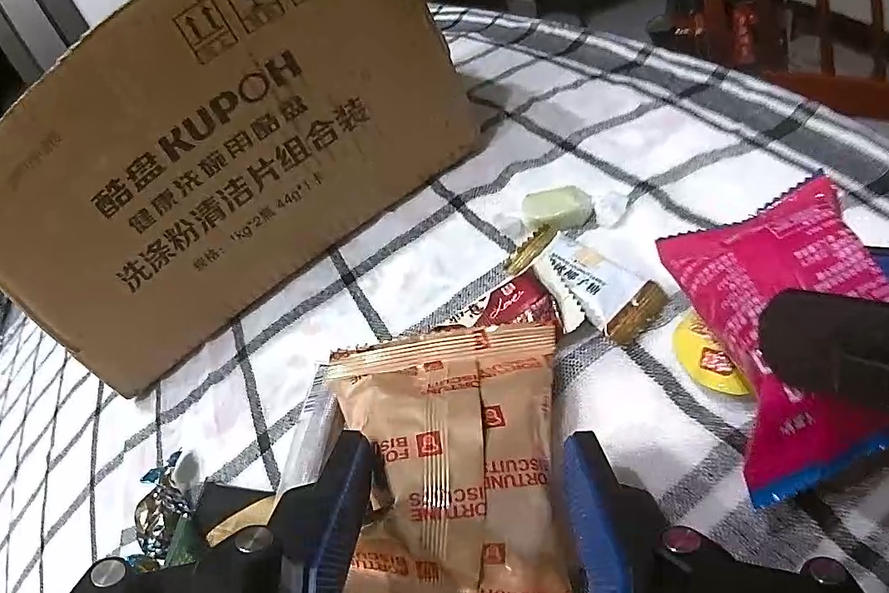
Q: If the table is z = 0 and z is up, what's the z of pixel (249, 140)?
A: ~7.2 centimetres.
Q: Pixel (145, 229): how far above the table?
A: ~7.0 centimetres.
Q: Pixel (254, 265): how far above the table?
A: ~2.0 centimetres.
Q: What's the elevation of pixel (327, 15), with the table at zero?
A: ~10.0 centimetres.
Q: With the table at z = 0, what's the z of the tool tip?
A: ~2.0 centimetres.
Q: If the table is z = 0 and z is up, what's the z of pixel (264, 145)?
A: ~6.6 centimetres.
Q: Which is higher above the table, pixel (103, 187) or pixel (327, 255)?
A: Pixel (103, 187).
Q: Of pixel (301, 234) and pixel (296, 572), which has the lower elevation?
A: Pixel (301, 234).
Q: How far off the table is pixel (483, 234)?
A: ~0.0 centimetres.
